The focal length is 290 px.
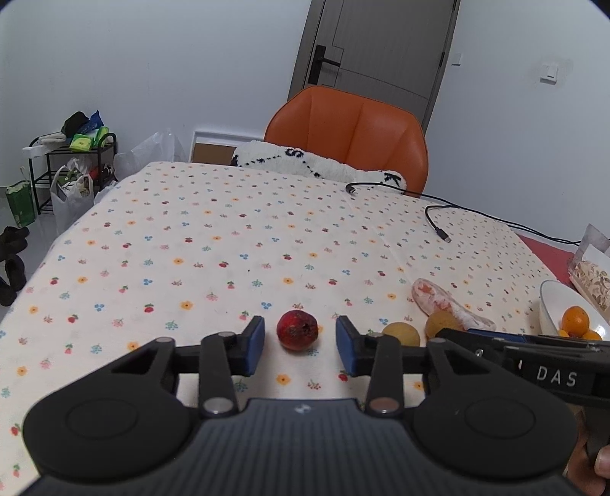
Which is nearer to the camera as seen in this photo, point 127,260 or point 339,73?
point 127,260

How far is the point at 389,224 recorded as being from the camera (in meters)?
0.353

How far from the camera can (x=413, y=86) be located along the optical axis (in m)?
1.405

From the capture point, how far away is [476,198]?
1155mm

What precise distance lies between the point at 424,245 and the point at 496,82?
129.9 cm

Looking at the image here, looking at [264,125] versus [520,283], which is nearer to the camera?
[520,283]

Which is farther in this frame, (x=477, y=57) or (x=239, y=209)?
(x=477, y=57)

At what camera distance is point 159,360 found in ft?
0.255

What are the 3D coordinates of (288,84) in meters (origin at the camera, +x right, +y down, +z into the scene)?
(-0.075, -0.937, 1.356)

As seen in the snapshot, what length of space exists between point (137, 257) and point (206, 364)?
16.1cm

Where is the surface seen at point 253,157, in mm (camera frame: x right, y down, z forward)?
(-127, -255, 705)

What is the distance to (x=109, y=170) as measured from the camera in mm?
1319

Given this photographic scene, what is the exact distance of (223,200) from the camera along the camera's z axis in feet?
1.017

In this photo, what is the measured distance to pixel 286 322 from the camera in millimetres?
160

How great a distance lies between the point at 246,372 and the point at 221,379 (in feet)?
0.102

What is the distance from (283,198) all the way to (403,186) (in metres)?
0.480

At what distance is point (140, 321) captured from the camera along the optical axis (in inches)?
6.02

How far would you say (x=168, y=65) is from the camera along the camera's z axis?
46.08 inches

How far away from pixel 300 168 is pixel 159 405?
698 mm

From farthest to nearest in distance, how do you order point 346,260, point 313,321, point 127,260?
point 346,260 > point 127,260 > point 313,321

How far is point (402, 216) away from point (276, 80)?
133.1 cm

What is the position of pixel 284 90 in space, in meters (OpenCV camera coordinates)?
(-0.100, -0.902, 1.375)

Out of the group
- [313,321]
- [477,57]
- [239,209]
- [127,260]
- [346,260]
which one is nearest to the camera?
[313,321]
